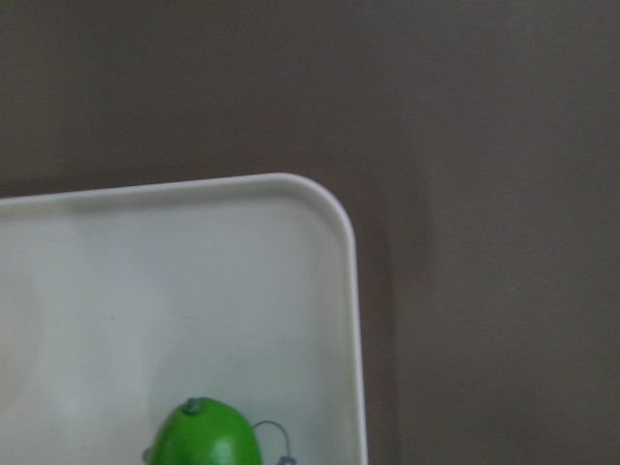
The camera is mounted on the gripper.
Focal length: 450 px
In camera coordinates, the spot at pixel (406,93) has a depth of twenty centimetres.
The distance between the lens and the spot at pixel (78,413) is twenty-three centimetres.
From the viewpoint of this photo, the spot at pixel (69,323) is twenty-three centimetres away.
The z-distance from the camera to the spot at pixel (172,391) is twenty-three centimetres.
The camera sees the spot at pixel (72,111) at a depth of twenty-two centimetres.
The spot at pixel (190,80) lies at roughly twenty-one centimetres from the camera.
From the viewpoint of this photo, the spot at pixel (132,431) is twenty-three centimetres away.
